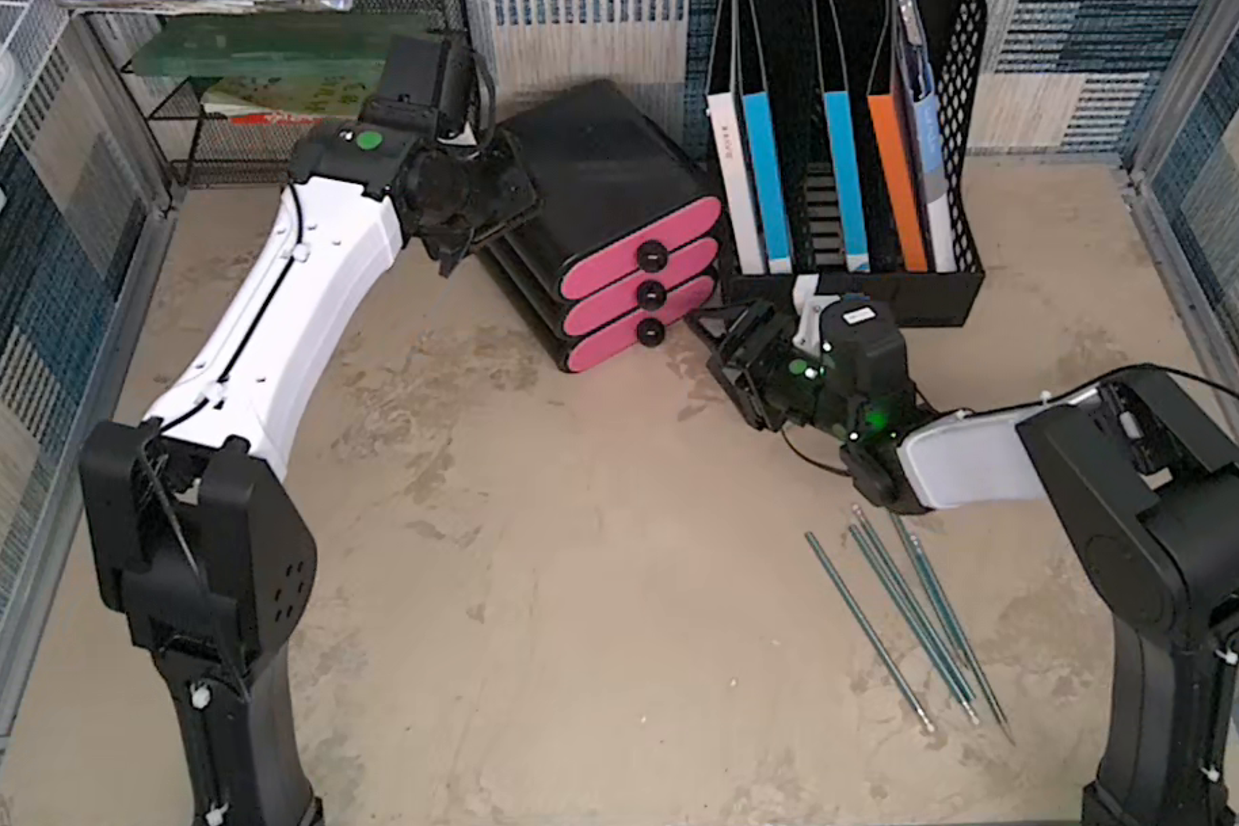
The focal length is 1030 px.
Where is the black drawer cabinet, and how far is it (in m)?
(605, 223), 0.946 m
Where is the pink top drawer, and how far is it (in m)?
(641, 251), 0.947 m
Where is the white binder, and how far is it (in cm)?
(731, 148), 90.4 cm
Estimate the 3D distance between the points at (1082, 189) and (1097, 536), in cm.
76.4
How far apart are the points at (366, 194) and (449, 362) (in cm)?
49.1
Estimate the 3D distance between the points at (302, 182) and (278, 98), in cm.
44.1
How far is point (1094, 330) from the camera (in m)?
1.09
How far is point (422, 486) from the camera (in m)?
0.98
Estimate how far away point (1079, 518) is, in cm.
55.8
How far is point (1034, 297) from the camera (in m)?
1.12
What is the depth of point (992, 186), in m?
1.24
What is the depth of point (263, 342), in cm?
53.5
